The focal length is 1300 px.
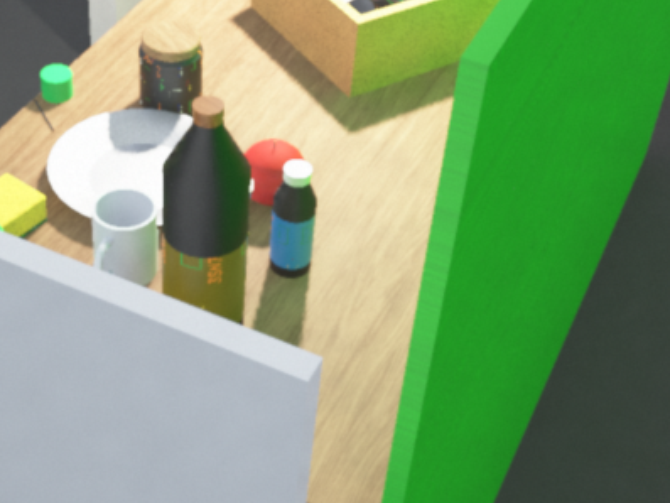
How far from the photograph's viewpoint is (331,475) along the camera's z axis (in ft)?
4.243

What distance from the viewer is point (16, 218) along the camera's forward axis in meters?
1.472

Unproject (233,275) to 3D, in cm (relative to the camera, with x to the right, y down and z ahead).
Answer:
(-10.3, 2.5, 131.6)

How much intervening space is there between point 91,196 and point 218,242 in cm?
34.4

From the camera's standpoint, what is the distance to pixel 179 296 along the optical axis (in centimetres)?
132.5

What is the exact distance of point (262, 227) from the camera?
5.095 feet

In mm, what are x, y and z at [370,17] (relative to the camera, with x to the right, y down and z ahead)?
(46, -306, 1690)

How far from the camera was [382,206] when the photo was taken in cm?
159.9

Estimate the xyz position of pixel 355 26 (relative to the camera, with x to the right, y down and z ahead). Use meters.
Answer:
(0.026, -0.294, 1.687)

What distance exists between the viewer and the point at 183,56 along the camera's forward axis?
162.7 centimetres

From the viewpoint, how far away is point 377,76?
5.791 ft

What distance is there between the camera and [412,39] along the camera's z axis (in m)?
1.760

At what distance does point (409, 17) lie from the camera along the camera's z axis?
172.9 centimetres
